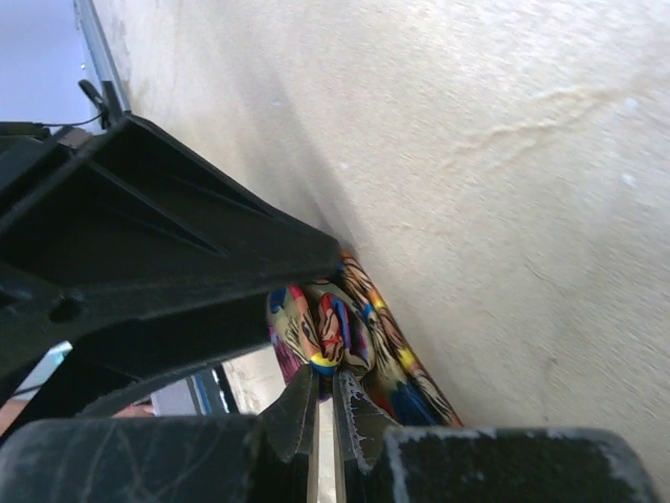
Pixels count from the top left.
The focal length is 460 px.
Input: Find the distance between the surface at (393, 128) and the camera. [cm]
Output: 12.7
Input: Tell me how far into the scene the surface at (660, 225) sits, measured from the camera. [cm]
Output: 7.4
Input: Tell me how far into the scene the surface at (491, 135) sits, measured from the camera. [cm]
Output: 9.9
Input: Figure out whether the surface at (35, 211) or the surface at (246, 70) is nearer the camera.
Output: surface at (35, 211)
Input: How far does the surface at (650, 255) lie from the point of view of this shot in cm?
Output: 7.6
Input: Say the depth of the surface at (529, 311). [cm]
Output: 10.0
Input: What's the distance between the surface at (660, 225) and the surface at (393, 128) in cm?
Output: 7.1
